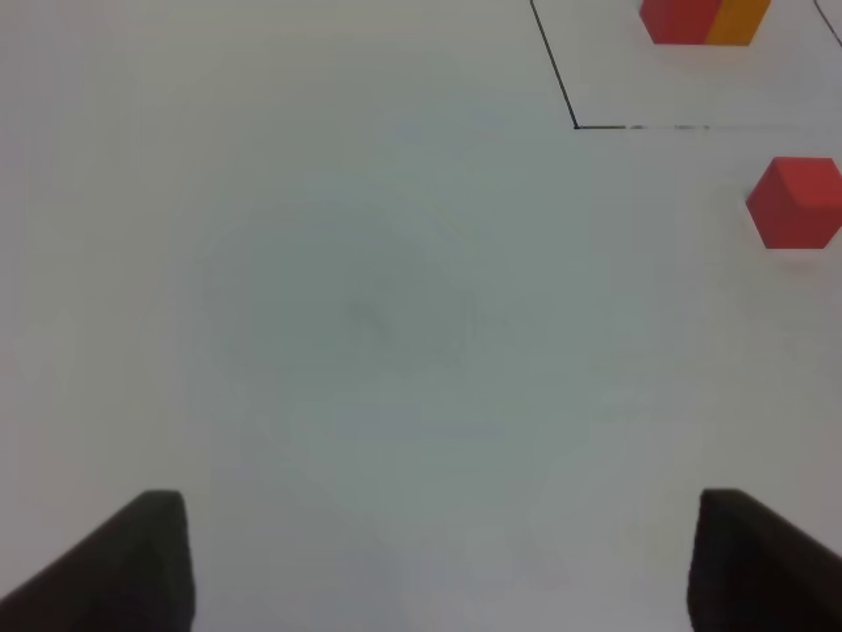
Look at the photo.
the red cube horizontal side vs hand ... right
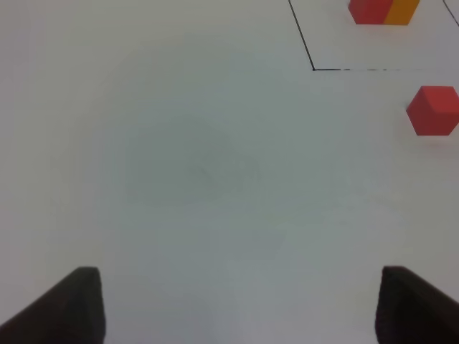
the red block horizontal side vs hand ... right
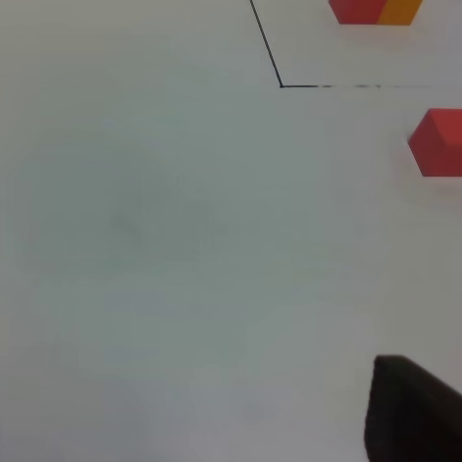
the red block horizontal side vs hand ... right
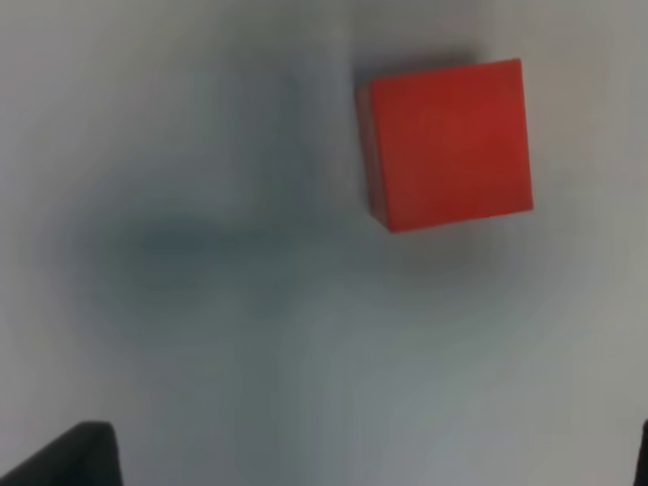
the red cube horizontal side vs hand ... right
